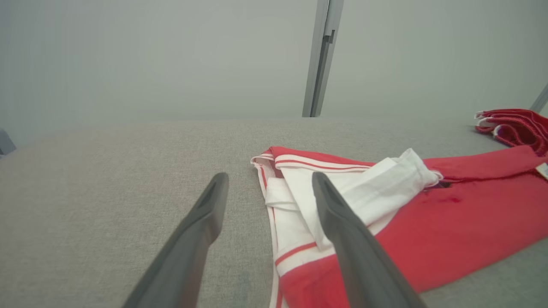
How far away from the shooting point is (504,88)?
2.397 ft

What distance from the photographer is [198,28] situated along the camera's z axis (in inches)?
20.24

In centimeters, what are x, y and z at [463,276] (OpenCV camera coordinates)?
(14.7, 9.8, 15.5)

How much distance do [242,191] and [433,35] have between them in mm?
744

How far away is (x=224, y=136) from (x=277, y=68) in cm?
35.3

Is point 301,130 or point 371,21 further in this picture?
point 371,21

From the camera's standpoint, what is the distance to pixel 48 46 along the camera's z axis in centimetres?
47.3

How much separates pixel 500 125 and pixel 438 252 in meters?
0.357

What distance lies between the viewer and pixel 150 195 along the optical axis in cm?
21.2

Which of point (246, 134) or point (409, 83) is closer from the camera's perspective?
point (246, 134)

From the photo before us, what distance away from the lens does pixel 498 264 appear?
6.45 inches

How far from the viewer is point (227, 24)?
519 mm

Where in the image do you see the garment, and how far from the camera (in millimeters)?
(449,231), 174 millimeters

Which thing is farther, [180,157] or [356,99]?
[356,99]

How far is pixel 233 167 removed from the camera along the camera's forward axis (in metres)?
0.254

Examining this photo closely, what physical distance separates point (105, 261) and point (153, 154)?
14.7cm

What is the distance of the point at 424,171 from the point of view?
0.578 ft

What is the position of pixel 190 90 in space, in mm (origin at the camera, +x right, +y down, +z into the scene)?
(-230, -166, 592)
